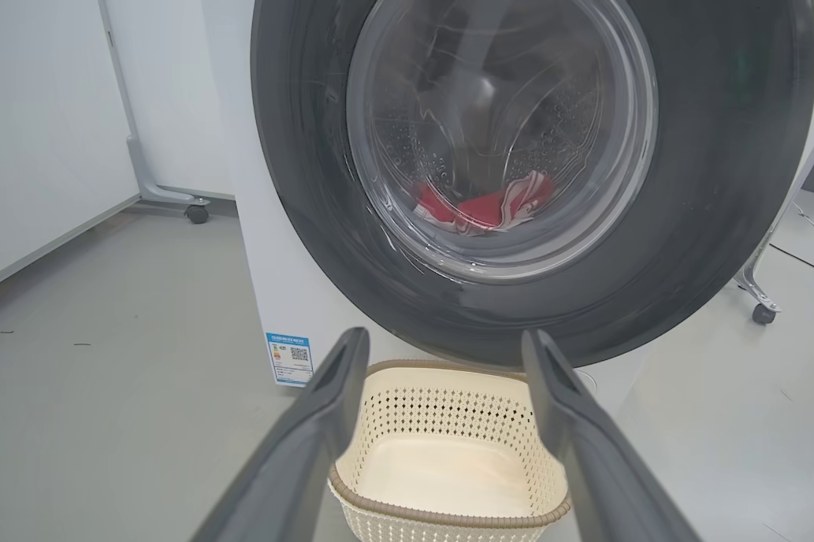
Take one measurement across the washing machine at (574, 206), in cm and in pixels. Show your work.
True span ≈ 51.9 cm
Endpoints: (237, 206), (780, 206)
Span in the image = 780 − 237 = 543 px
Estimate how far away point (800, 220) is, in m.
1.743
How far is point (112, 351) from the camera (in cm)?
62.8
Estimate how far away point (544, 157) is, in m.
0.453
